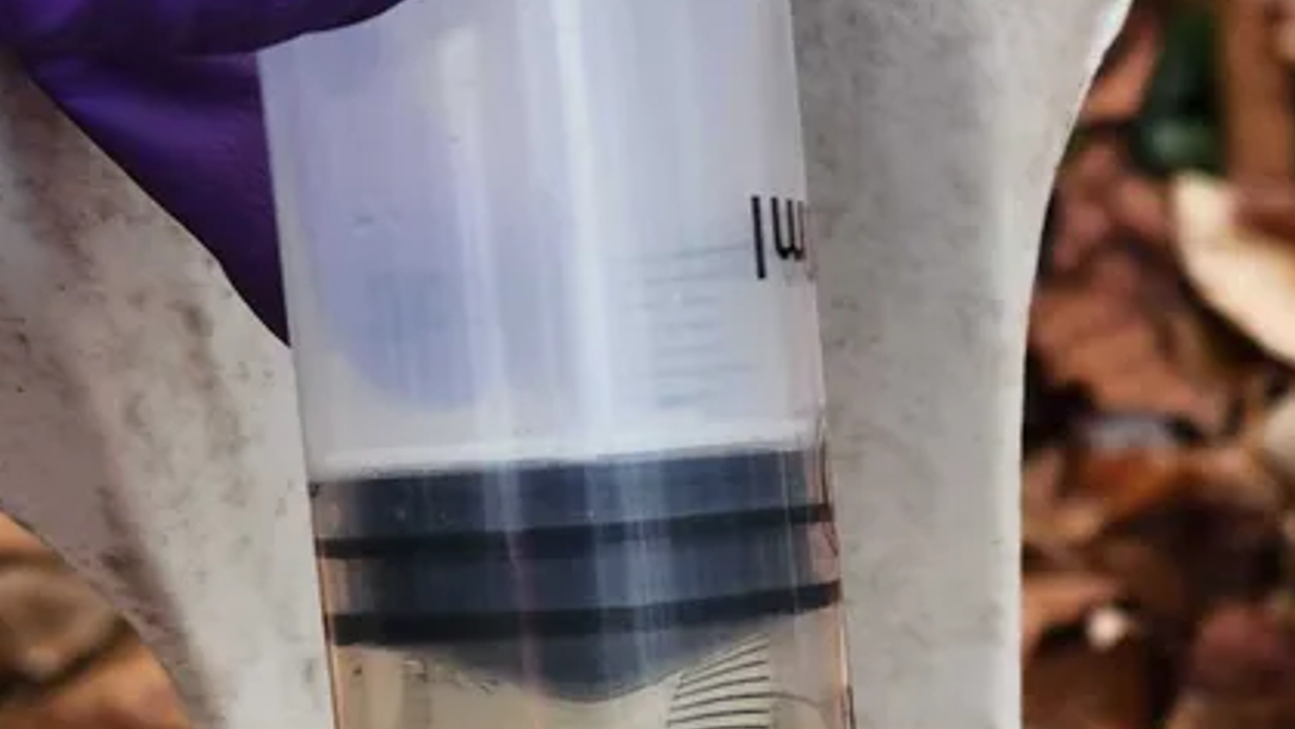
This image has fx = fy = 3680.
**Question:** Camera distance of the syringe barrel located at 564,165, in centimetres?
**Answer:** The camera is 21.2 centimetres from the syringe barrel located at 564,165.

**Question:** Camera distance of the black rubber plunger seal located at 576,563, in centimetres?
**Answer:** The camera is 21.6 centimetres from the black rubber plunger seal located at 576,563.

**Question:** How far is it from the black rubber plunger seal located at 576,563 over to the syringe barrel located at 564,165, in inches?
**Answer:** My estimate is 0.9 inches.

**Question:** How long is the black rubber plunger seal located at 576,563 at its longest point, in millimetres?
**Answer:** It's 30 millimetres long.

